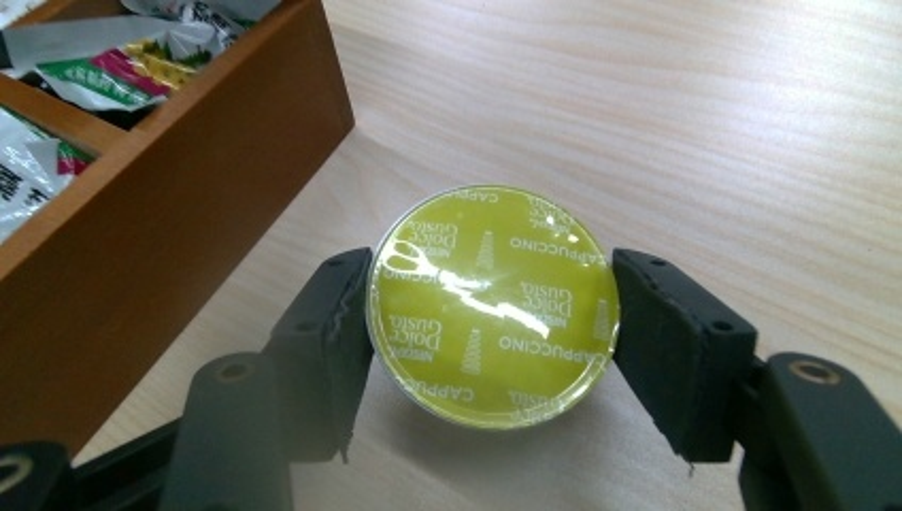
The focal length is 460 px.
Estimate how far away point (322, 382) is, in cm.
6.8
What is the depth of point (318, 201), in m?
0.160
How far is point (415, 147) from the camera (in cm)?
16.8
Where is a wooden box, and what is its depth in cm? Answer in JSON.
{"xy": [118, 260], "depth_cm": 10.8}
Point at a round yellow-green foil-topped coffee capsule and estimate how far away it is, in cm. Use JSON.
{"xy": [492, 303], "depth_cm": 8.5}
